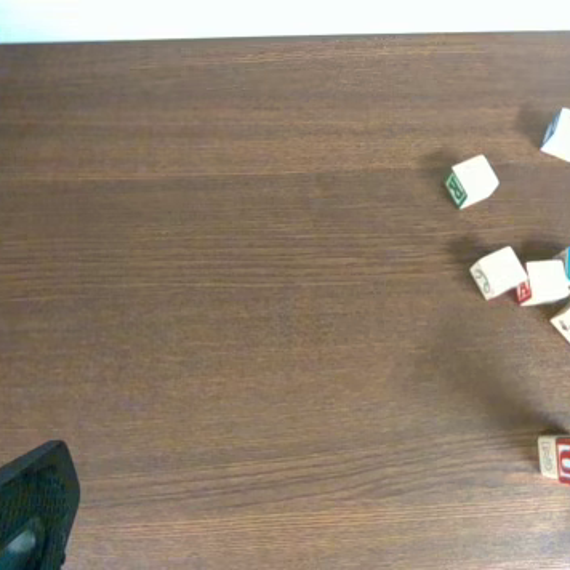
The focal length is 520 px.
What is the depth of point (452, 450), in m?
0.41
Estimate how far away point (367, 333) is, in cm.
42.9
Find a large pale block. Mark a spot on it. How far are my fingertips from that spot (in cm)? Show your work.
Where the fingertips would meet: pixel (330, 466), depth ≈ 9.5 cm
Large pale block: pixel (500, 274), depth ≈ 41.7 cm
Ahead = object depth - fingertip depth = 41.7 - 9.5 = 32.2 cm
Right of the fingertips ≈ 13.3 cm
Down from the fingertips ≈ -4.0 cm
Total distance = √(ahead² + right² + down²) = √(32.2² + 13.3² + (-4.0)²) = 35.1 cm
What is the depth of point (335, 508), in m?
0.39
